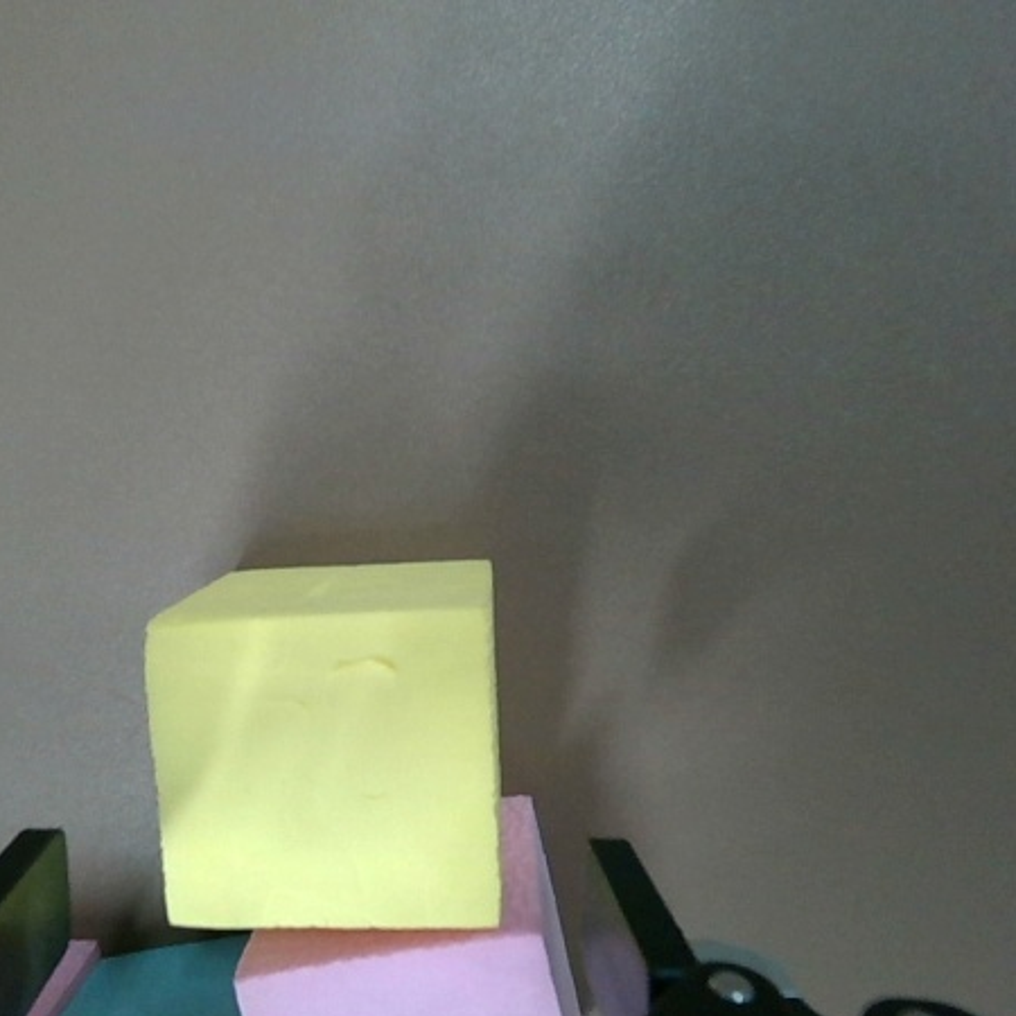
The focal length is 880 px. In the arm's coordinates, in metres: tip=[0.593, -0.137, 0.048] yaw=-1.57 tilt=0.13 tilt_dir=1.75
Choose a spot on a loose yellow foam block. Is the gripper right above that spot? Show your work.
Loose yellow foam block: pixel (326, 746)
Where the gripper would land: (327, 882)
Error right in the image ≈ 0.002 m
Error up in the image ≈ 0.028 m
Image right, in the arm's axes = (cos(yaw), sin(yaw)) = (cos(-1.57), sin(-1.57)) = (0.001, -1.000)
Image up, in the arm's axes = (-sin(yaw), cos(yaw)) = (1.000, 0.001)
Move = error right × image right + error up × image up = 0.002 × (0.001, -1.000) + 0.028 × (1.000, 0.001) = (0.028, -0.002) m
Goal = tip + move = (0.593, -0.137) + (0.028, -0.002) = (0.621, -0.139) m
Distance to move = √(0.028² + (-0.002)²) = 0.028 m
Lined up (within 0.02 m)? 0.028 ≥ 0.02, so no
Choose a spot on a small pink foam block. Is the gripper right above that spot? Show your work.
Small pink foam block: pixel (398, 1005)
Where the gripper would land: (327, 882)
Error right in the image ≈ 0.014 m
Error up in the image ≈ -0.022 m
Image right, in the arm's axes = (cos(yaw), sin(yaw)) = (cos(-1.57), sin(-1.57)) = (0.001, -1.000)
Image up, in the arm's axes = (-sin(yaw), cos(yaw)) = (1.000, 0.001)
Move = error right × image right + error up × image up = 0.014 × (0.001, -1.000) + (-0.022) × (1.000, 0.001) = (-0.022, -0.014) m
Goal = tip + move = (0.593, -0.137) + (-0.022, -0.014) = (0.571, -0.151) m
Distance to move = √((-0.022)² + (-0.014)²) = 0.026 m
Lined up (within 0.02 m)? 0.026 ≥ 0.02, so no
